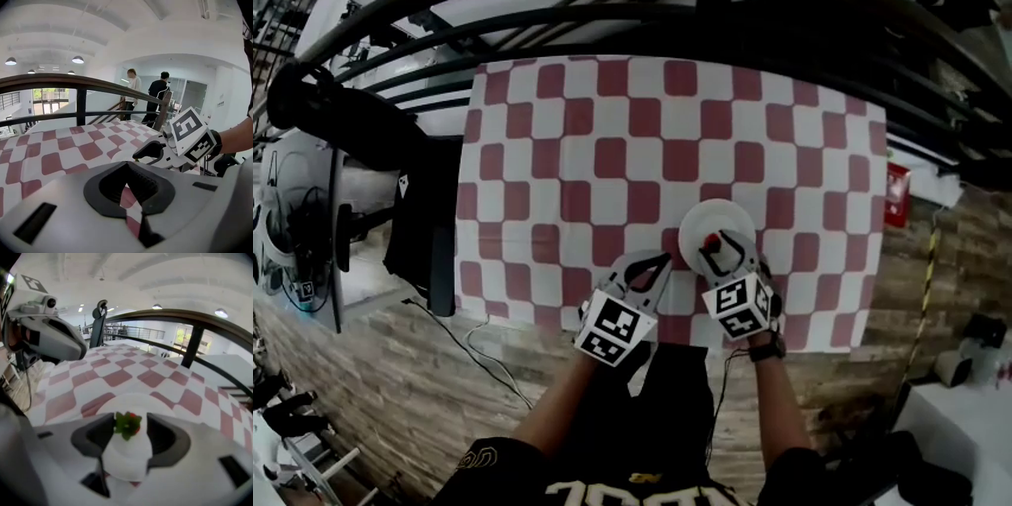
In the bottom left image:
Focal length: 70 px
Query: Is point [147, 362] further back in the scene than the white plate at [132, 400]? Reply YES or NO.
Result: YES
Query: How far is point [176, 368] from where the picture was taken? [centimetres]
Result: 30.5 cm
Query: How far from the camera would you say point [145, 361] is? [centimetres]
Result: 35.0 cm
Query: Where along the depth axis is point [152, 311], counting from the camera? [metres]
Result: 0.382 m
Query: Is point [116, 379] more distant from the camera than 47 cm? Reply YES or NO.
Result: NO
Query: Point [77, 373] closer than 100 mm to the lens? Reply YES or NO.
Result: NO
